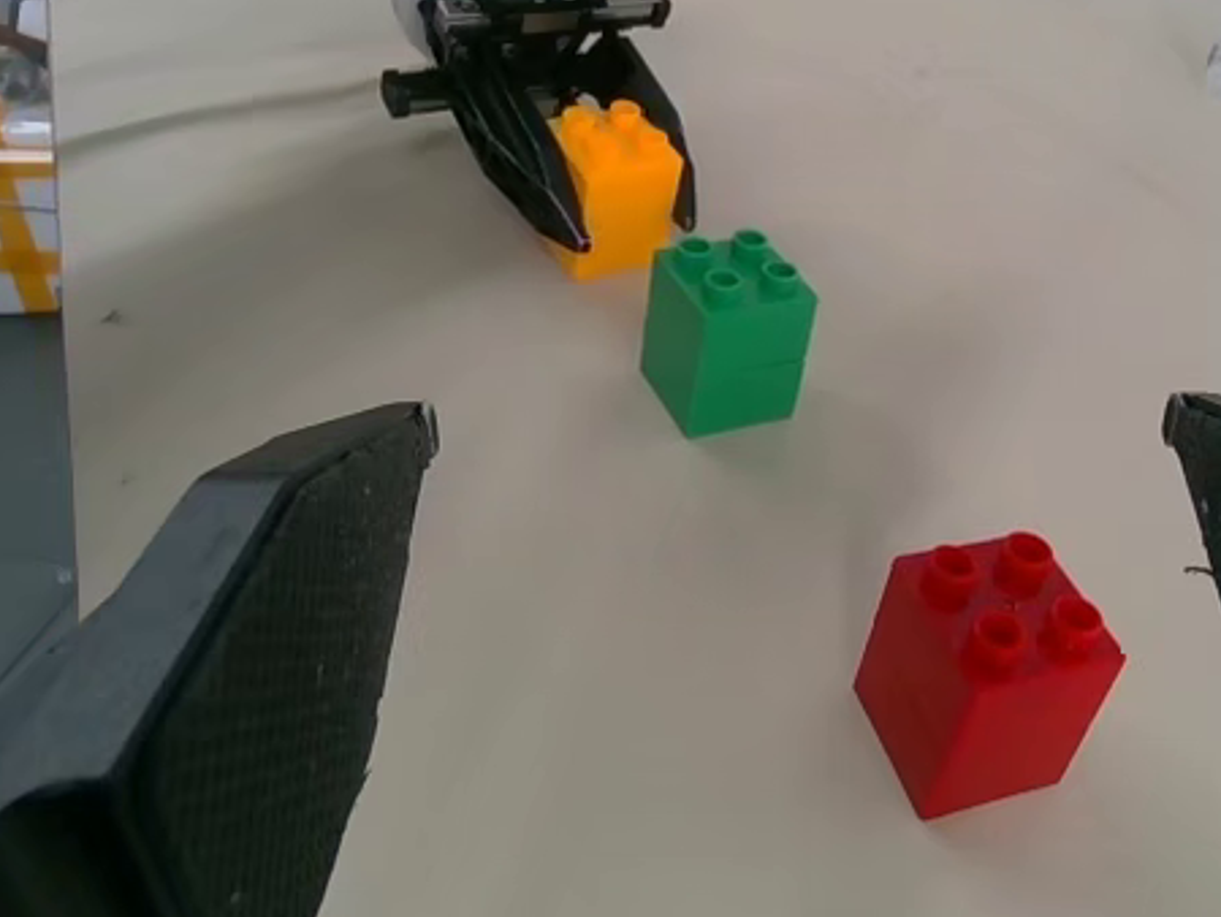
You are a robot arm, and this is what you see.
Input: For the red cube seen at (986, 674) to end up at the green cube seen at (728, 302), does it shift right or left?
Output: left
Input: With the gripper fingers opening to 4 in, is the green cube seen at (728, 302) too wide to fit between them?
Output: no
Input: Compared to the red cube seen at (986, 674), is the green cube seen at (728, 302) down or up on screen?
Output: up
